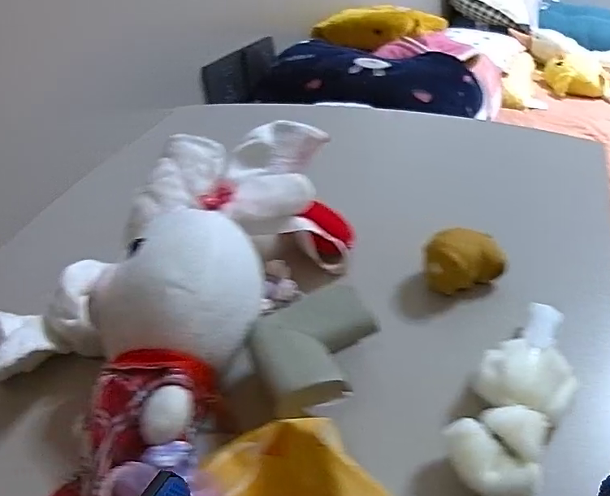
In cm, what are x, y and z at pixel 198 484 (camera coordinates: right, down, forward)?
(-3.9, 7.7, 15.4)

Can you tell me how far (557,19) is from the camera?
1.629 metres

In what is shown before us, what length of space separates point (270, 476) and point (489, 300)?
16.0cm

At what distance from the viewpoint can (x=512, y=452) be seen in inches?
6.59

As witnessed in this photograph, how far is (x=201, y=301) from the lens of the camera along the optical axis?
197 mm

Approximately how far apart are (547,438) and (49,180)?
478 mm

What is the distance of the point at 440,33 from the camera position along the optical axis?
3.042 feet

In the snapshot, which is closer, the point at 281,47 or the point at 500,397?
the point at 500,397

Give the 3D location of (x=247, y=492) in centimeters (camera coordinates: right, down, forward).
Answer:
(-2.4, 8.7, 16.7)

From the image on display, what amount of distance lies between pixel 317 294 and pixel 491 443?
10.9cm

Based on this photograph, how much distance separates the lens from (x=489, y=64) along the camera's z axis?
0.979m

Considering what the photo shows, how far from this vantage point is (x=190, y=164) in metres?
0.289

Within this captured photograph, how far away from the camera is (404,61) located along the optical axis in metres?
0.651

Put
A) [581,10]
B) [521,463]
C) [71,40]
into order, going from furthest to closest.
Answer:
[581,10] → [71,40] → [521,463]

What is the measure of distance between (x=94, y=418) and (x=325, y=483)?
8.9 cm

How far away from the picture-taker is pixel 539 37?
1.496 m

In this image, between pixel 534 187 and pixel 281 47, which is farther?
pixel 281 47

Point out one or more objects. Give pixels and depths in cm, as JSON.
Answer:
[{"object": "red plaid dress", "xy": [114, 424], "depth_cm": 16.0}, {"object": "small white fluffy toy", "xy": [509, 417], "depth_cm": 17.3}]
